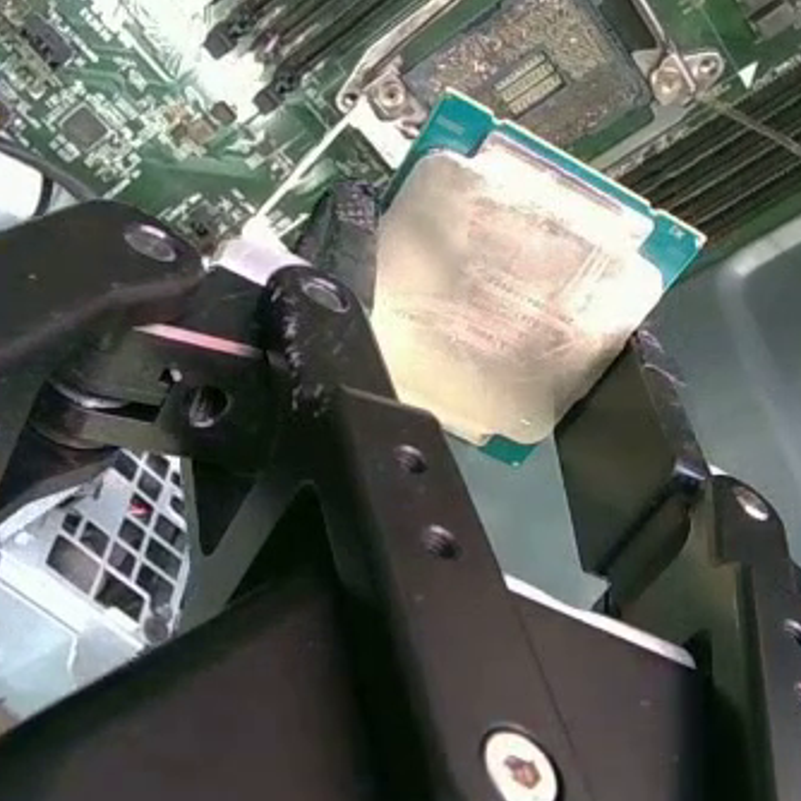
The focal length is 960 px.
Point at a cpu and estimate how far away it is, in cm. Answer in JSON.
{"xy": [526, 298], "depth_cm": 14.3}
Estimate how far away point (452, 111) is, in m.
0.133
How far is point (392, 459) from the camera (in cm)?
8.6
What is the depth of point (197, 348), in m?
0.104
